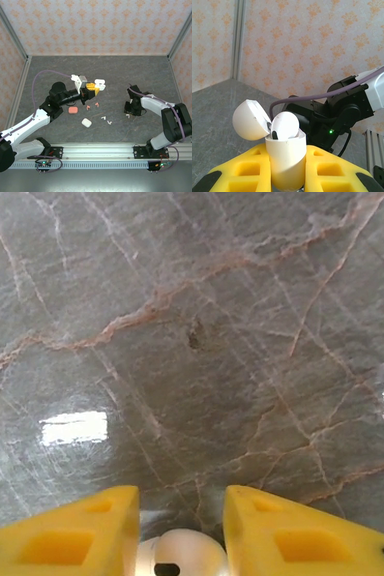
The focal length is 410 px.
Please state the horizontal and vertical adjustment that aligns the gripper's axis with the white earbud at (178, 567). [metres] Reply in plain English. I'd say 0.001 meters left and 0.012 meters down.
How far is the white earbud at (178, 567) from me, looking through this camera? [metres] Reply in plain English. 0.092 meters or so.
